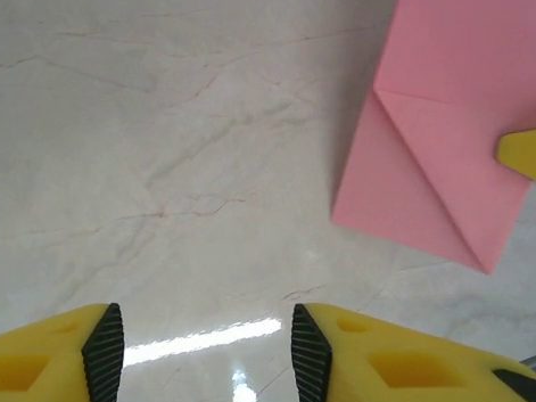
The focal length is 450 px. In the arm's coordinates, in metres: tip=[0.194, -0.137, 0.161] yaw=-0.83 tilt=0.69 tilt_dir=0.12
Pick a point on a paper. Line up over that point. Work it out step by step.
Paper: at (476, 66)
Spot straight below the gripper: (77, 250)
Gap right in the picture ≈ 0.196 m
Gap up in the picture ≈ 0.096 m
Picture right, in the arm's axes = (cos(yaw), sin(yaw)) = (cos(-0.83), sin(-0.83)) = (0.675, -0.738)
Picture up, in the arm's axes = (-sin(yaw), cos(yaw)) = (0.738, 0.675)
Move = gap right × picture right + gap up × picture up = 0.196 × (0.675, -0.738) + 0.096 × (0.738, 0.675) = (0.203, -0.080) m
Target = tip + move = (0.194, -0.137) + (0.203, -0.080) = (0.397, -0.217) m
Distance to move = √(0.203² + (-0.080)²) = 0.218 m
Lined up before moving (within 0.02 m)? 0.218 ≥ 0.02, so no
